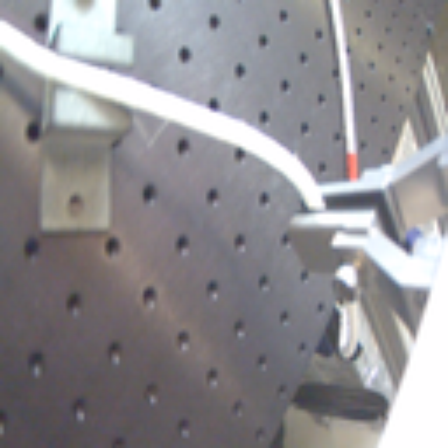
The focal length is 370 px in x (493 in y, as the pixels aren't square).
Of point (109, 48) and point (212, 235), point (109, 48) is higher.
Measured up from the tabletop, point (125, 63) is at 1.1 inches.
